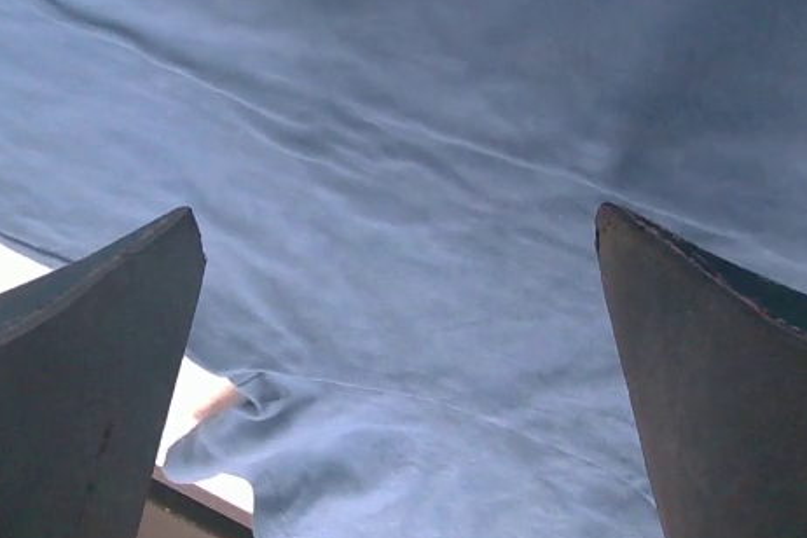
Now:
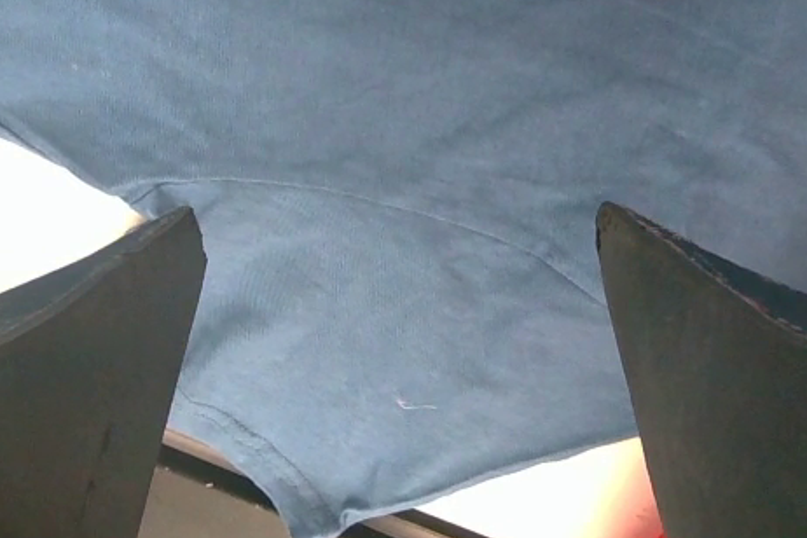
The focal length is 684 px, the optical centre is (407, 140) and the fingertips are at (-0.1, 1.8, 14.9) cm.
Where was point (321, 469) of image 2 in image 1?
out of view
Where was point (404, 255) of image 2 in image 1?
[497, 460]
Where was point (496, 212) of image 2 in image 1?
[594, 442]
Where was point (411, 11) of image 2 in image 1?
[510, 269]
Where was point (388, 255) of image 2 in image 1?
[482, 457]
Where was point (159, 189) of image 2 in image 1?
[262, 377]
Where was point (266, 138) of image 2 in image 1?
[363, 351]
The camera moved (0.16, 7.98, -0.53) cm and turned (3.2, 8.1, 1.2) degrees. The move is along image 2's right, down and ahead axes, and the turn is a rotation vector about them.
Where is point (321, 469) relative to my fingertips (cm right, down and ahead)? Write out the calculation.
Match in image 1: out of view, so can't triangulate
Depth by eye ≈ 28.9 cm
Right of the camera ≈ -3.7 cm
Down from the camera ≈ 14.1 cm
From the fingertips = (right, down, depth) − fingertips = (-3.7, 14.1, 28.9) − (-0.1, 1.8, 14.9) = (-3.6, 12.3, 14.0) cm
Is that point where the fingertips would close? no
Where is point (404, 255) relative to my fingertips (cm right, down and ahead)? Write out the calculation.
Match in image 1: (497, 460)
Lens distortion: small
With the camera's turn undone = (497, 460) rotated by (-3.2, -8.1, -1.2) degrees = (408, 504)
Parallax in y = 504 − 255 = 249 px
Pixels from centre = 504 − 140 = 364 px
Depth = (focal length × move down − pixels from centre × move ahead) / parallax = (684 × 7.98 − 364 × (-0.53)) / 249 = (5458.32 − (-192.92)) / 249 = 5651.24 / 249 = 22.7 cm
Right of the camera = (x − centre x) × depth / focal length = (404 − 407) × 22.7 / 684 = -0.1 cm
Down from the camera = (y − centre y) × depth / focal length = (255 − 140) × 22.7 / 684 = 3.8 cm
From the fingertips = (right, down, depth) − fingertips = (-0.1, 3.8, 22.7) − (-0.1, 1.8, 14.9) = (0.0, 2.0, 7.8) cm
Is that point where the fingertips would close? no
